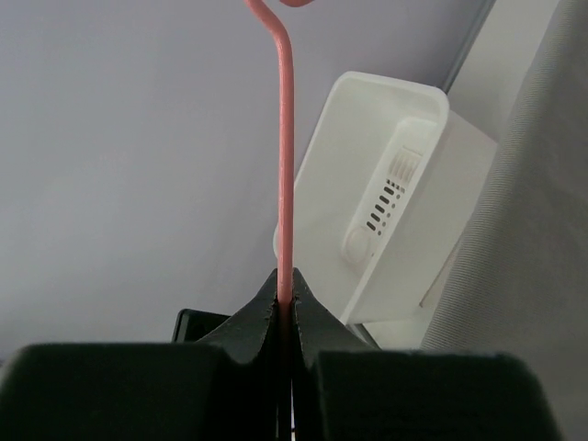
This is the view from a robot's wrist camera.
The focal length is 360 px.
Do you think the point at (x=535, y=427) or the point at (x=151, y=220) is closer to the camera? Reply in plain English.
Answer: Looks like the point at (x=535, y=427).
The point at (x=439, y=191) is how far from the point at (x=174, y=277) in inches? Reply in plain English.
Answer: Estimated: 19.3 in.
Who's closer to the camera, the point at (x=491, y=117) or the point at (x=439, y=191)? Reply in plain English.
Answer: The point at (x=439, y=191) is closer to the camera.
